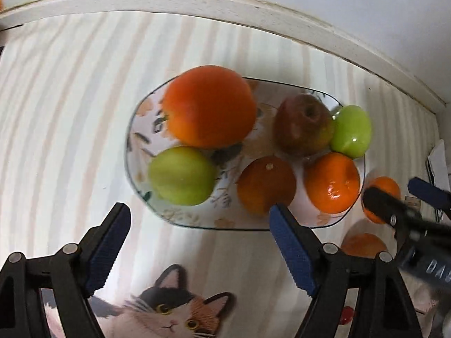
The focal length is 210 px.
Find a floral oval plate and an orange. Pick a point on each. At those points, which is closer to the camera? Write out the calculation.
Floral oval plate: pixel (149, 137), depth ≈ 21.9 cm
Orange: pixel (209, 106), depth ≈ 16.1 cm
Comparison: 16.1 < 21.9
Answer: orange
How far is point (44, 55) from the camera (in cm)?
25.9
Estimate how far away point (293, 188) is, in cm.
17.1
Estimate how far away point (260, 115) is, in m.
0.23
